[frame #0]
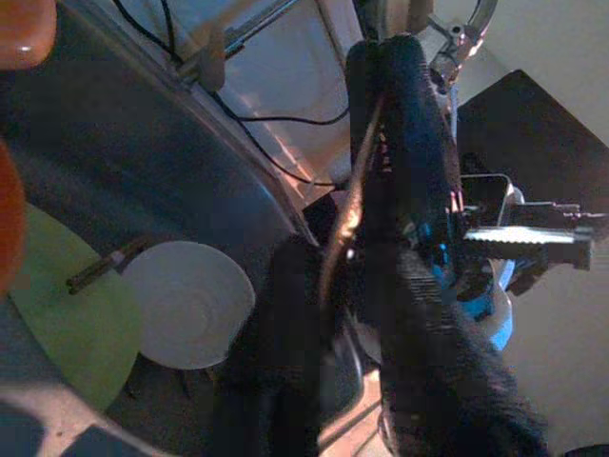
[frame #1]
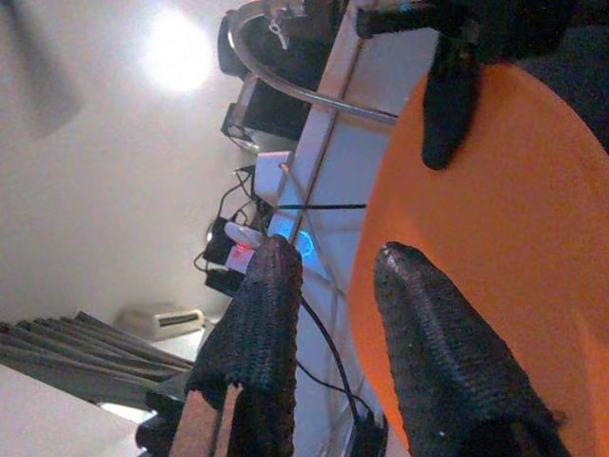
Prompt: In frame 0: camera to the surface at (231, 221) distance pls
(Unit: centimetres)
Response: around 57.4 cm

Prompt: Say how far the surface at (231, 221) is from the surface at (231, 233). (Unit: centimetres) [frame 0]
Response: around 1.7 cm

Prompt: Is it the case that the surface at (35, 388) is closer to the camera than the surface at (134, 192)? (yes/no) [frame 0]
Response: yes

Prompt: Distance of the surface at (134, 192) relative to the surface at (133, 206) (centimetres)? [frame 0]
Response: around 1.9 cm

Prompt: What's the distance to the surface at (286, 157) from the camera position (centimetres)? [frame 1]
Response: around 53.8 cm

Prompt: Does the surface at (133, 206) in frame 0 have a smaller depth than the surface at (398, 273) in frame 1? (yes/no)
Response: no

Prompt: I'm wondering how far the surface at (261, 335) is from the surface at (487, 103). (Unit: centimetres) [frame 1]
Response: around 19.0 cm

